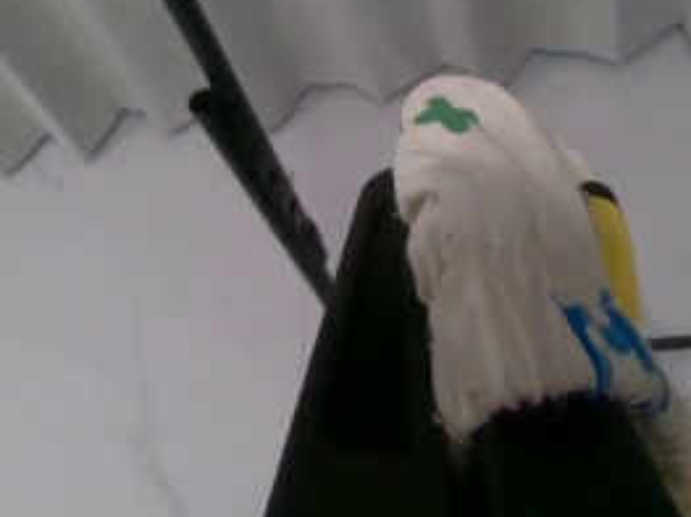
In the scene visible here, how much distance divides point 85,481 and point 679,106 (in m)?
1.129

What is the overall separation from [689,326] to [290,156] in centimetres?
73.0

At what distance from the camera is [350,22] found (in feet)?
4.578

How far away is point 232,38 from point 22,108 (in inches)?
19.06

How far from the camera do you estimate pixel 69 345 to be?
1463 millimetres

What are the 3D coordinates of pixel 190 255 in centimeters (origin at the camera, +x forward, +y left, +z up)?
(149.2, 27.0, 0.5)

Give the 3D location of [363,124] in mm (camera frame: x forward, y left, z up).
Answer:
(1538, -35, 244)

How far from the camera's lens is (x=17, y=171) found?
5.545 feet

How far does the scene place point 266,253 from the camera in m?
1.452

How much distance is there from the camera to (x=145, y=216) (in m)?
1.558

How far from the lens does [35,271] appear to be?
5.106 ft

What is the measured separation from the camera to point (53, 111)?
5.088ft

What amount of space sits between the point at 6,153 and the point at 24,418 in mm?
550

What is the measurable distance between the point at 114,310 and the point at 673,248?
0.922m

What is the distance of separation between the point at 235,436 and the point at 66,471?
278 mm

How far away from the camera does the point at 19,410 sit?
4.674 feet

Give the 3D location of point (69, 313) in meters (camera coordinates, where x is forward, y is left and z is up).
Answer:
(1.494, 0.480, -0.096)

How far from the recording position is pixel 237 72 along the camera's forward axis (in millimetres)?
1456
